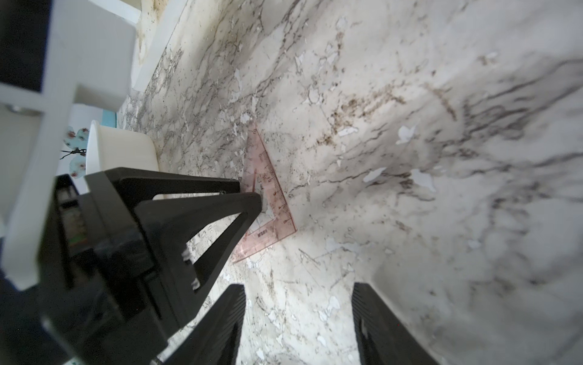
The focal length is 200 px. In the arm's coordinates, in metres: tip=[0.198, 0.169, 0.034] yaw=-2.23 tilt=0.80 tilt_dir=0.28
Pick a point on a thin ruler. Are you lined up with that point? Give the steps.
Thin ruler: at (272, 227)
Going straight down, the gripper lands at: (329, 272)
Error right in the picture ≈ -0.048 m
Error up in the picture ≈ 0.017 m
Picture right, in the arm's axes = (cos(yaw), sin(yaw)) = (cos(-2.23), sin(-2.23)) = (-0.612, -0.790)
Picture up, in the arm's axes = (-sin(yaw), cos(yaw)) = (0.790, -0.612)
Move = error right × picture right + error up × picture up = -0.048 × (-0.612, -0.790) + 0.017 × (0.790, -0.612) = (0.043, 0.028) m
Goal = tip + move = (0.198, 0.169) + (0.043, 0.028) = (0.241, 0.197) m
Distance to move = √(0.043² + 0.028²) = 0.051 m
Lined up (within 0.02 m)? 0.051 ≥ 0.02, so no
